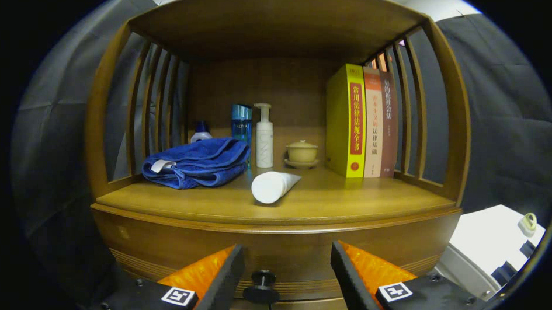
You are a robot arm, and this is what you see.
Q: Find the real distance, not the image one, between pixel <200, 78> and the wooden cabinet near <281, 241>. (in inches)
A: 23.5 in
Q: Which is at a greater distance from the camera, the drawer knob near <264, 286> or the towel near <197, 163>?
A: The towel
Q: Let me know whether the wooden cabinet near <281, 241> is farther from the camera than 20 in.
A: No
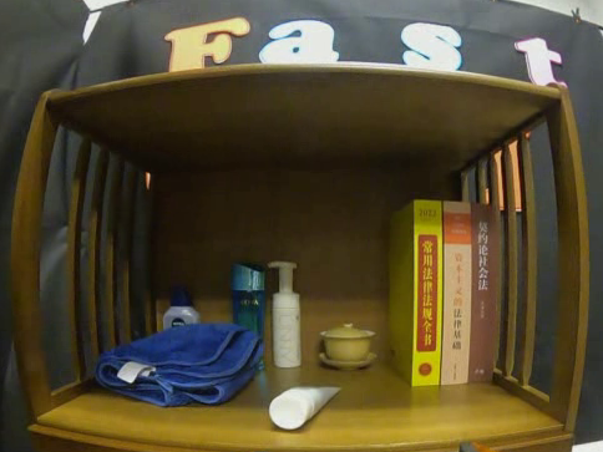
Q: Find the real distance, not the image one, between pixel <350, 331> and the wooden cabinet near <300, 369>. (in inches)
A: 4.2 in
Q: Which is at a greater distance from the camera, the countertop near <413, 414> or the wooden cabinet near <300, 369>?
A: The wooden cabinet
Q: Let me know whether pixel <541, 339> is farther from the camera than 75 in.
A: No
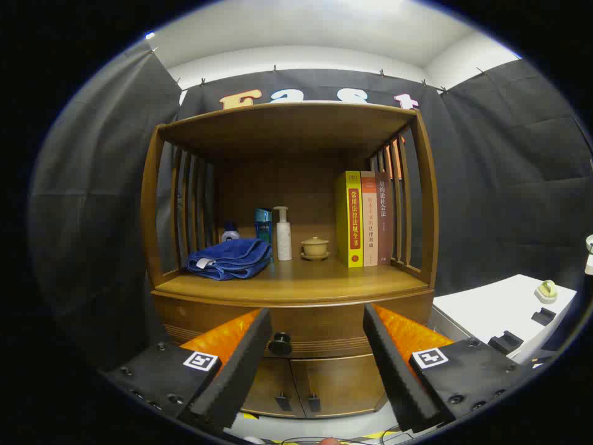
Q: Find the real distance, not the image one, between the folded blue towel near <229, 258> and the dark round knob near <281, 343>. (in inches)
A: 9.6 in
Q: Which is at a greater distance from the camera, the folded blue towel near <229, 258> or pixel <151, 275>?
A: The folded blue towel near <229, 258>
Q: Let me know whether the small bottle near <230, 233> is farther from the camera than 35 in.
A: No
